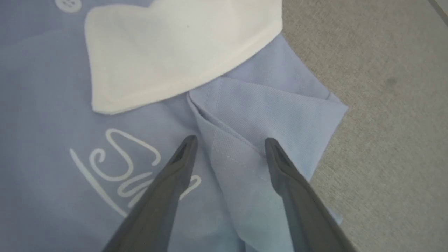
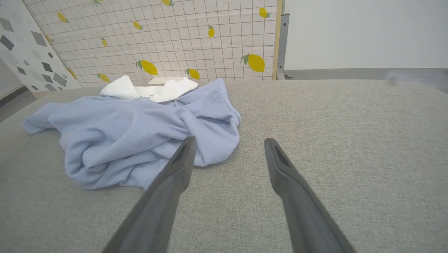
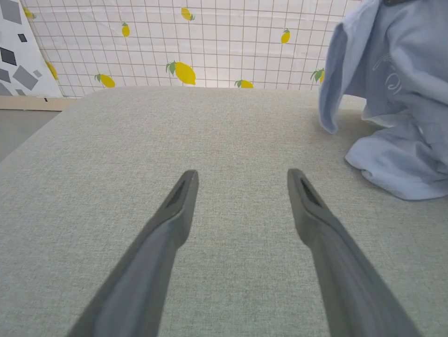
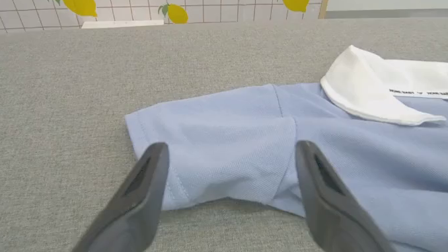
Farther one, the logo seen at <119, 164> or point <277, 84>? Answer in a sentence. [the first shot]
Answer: Between the logo seen at <119, 164> and point <277, 84>, the object deeper in the scene is point <277, 84>.
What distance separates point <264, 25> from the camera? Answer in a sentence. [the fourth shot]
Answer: From the look of it, point <264, 25> is 42.1 cm from the camera.
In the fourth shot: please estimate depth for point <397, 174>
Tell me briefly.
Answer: The depth of point <397, 174> is 21.4 cm.
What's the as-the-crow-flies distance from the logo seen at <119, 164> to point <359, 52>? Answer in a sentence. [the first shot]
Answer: The estimated distance from point <359, 52> to the logo seen at <119, 164> is 19.4 cm.
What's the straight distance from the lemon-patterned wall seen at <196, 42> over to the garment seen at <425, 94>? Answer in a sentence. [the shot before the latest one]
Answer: The lemon-patterned wall seen at <196, 42> and the garment seen at <425, 94> are 80.2 cm apart.
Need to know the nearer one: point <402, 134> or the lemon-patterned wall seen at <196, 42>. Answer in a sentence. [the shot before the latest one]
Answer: Measured from the camera, the closer of point <402, 134> and the lemon-patterned wall seen at <196, 42> is point <402, 134>.
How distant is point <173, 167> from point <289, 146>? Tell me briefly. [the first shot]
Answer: The distance from point <289, 146> to point <173, 167> is 7.7 cm.
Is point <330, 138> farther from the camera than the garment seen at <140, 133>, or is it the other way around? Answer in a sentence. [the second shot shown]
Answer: Of point <330, 138> and the garment seen at <140, 133>, the one sitting further away is point <330, 138>.
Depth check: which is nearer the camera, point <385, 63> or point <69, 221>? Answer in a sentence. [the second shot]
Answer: Of point <385, 63> and point <69, 221>, the one in front from the camera's view is point <69, 221>.
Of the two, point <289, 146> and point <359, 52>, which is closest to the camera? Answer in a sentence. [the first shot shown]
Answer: Looking at point <289, 146> and point <359, 52>, what sits nearer the lens is point <289, 146>.
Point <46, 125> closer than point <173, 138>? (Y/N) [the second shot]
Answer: N
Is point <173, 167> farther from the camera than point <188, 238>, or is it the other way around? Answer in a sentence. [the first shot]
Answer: Depth comparison of point <173, 167> and point <188, 238>: the farther is point <188, 238>.
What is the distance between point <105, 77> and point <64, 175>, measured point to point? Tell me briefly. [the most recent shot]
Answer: distance from point <105, 77> to point <64, 175> is roughly 11.9 cm
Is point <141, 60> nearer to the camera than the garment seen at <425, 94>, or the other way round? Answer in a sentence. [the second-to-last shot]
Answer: Out of the garment seen at <425, 94> and point <141, 60>, closest to the camera is the garment seen at <425, 94>.
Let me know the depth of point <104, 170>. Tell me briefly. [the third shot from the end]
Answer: Measured from the camera, point <104, 170> is 21.2 cm away.
